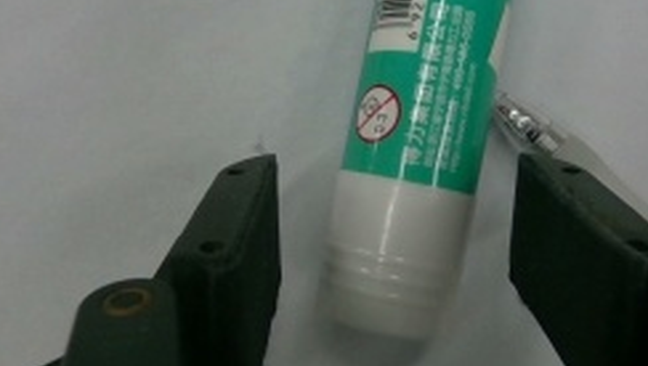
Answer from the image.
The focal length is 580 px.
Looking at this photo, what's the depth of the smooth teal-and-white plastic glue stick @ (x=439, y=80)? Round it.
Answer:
I'd say 10 centimeters.
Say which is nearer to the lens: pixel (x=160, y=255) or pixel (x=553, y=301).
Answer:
The closer one is pixel (x=553, y=301).
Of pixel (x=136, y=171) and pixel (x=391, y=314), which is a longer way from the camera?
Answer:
Pixel (x=136, y=171).
